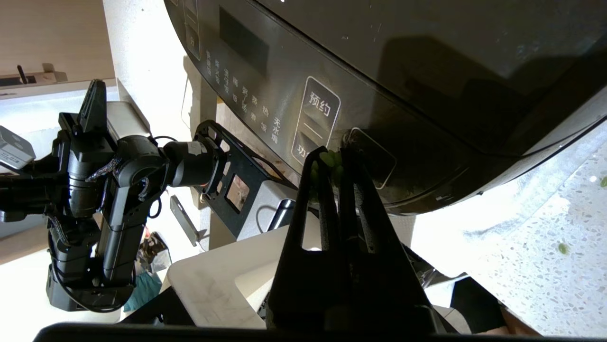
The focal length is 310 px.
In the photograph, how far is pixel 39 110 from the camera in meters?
1.36

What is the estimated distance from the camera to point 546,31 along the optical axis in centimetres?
6.7

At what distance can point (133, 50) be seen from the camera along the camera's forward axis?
722 millimetres

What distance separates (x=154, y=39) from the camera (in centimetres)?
61.6

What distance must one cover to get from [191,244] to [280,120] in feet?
2.34

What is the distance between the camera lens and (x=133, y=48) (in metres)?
0.71

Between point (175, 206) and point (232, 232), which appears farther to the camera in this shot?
point (175, 206)

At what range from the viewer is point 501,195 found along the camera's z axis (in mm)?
274

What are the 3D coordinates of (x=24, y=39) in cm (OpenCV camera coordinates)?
(-120.9, -57.1, 131.9)

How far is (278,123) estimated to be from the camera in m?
0.16

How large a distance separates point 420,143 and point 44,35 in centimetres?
181.6

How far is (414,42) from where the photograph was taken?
91mm

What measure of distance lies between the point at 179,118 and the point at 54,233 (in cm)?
31.3

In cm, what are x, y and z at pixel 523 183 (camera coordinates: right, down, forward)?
(18.7, 1.0, 25.6)

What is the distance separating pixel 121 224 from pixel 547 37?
53.0 cm

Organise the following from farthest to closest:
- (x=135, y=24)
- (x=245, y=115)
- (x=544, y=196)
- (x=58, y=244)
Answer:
(x=135, y=24) → (x=58, y=244) → (x=544, y=196) → (x=245, y=115)

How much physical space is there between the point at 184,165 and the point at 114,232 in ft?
0.48

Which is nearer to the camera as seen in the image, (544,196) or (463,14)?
(463,14)

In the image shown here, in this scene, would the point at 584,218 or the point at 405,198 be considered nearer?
the point at 405,198

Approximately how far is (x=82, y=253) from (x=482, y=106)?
1.789 feet

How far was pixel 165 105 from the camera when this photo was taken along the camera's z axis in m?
0.69

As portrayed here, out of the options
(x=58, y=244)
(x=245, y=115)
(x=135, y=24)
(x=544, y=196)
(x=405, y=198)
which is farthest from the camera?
(x=135, y=24)

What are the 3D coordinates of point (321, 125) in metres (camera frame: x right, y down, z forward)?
(0.008, -0.020, 0.133)
